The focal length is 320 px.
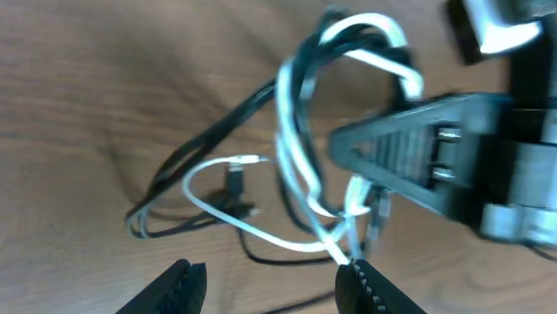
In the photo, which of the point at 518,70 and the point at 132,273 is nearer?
the point at 518,70

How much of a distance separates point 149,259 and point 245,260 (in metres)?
0.087

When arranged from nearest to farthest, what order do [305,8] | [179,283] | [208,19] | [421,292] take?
[179,283]
[208,19]
[421,292]
[305,8]

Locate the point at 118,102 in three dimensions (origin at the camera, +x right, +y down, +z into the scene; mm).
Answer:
(-142, -48, 282)

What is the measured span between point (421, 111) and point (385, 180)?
0.042 metres

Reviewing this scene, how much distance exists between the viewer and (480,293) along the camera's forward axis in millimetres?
459

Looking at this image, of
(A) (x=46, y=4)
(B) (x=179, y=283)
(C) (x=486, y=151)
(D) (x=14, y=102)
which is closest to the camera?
(B) (x=179, y=283)

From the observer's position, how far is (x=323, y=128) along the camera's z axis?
39.2 centimetres

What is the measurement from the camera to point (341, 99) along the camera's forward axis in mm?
420

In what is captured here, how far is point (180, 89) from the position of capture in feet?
1.029

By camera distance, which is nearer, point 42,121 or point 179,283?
point 179,283

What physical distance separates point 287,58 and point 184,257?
0.254 m

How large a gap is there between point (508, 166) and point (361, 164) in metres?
0.069

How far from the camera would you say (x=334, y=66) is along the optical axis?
1.411ft

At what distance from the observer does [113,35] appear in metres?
0.295

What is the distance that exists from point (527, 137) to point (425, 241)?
0.324 meters

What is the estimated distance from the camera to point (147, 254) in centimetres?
26.2

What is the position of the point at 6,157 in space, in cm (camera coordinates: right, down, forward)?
(-20.1, 0.1, 23.2)

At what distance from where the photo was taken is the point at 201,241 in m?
0.286

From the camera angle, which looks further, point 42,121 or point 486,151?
point 42,121

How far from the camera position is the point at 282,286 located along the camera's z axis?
31.3 cm

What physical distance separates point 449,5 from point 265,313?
0.928ft

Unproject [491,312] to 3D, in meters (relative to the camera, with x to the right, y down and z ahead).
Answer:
(0.309, 0.225, 0.461)
